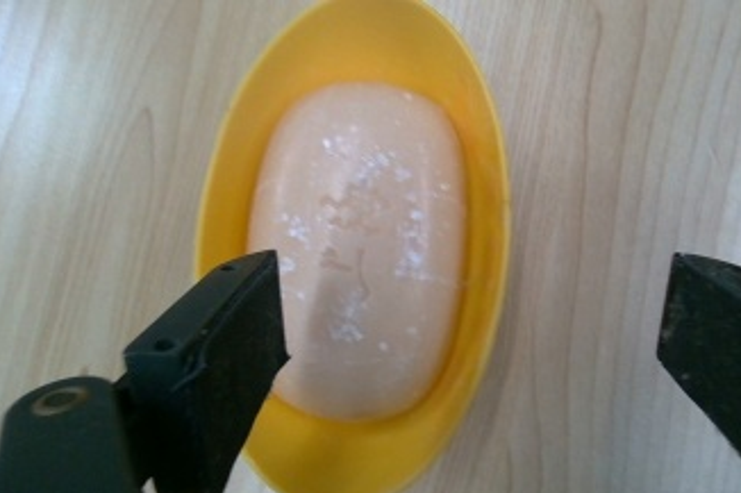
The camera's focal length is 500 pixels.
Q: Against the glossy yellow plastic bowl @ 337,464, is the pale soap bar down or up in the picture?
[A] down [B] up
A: [B]
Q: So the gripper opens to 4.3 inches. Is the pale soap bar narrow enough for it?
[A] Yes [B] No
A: [A]
